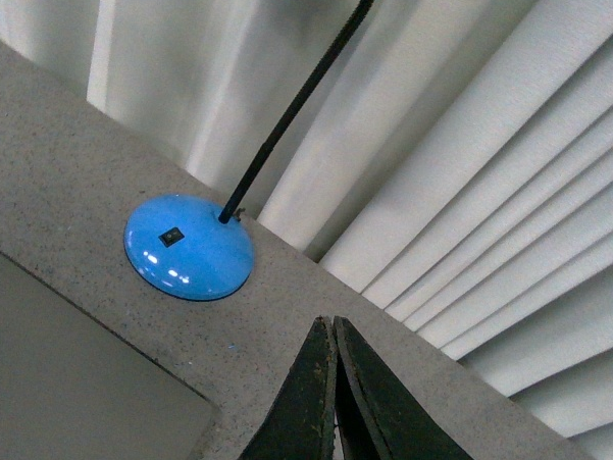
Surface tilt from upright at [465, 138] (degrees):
4 degrees
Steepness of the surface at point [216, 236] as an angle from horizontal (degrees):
9 degrees
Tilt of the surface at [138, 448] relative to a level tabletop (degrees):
0 degrees
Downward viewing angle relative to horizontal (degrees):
36 degrees
